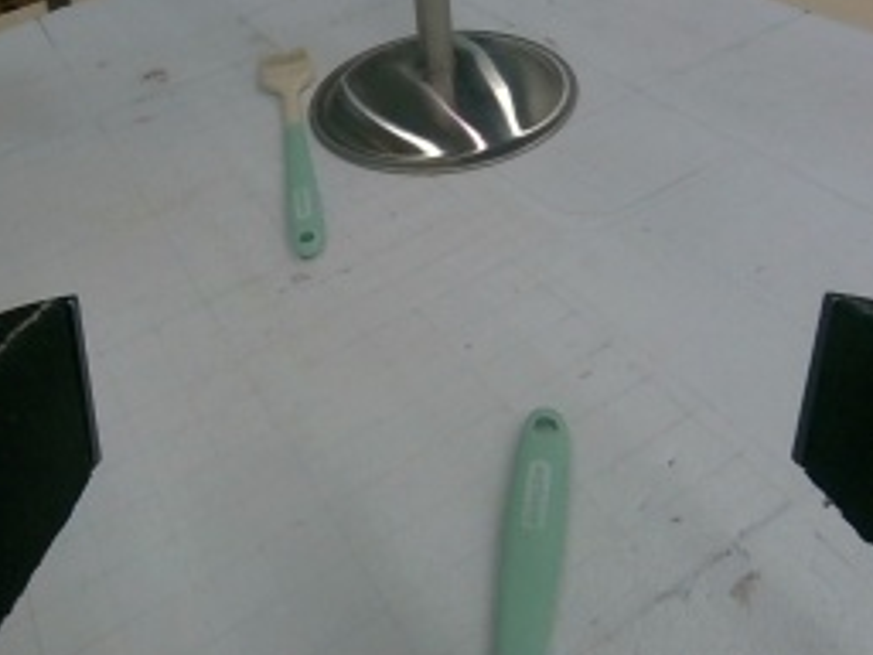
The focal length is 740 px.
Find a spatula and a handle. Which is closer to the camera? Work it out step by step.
Spatula: pixel (288, 73), depth ~ 45.0 cm
Handle: pixel (533, 540), depth ~ 21.6 cm
Compare the depths: 21.6 < 45.0
Answer: handle
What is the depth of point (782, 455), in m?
0.230
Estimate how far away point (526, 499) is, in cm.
22.6
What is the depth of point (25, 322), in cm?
8.0
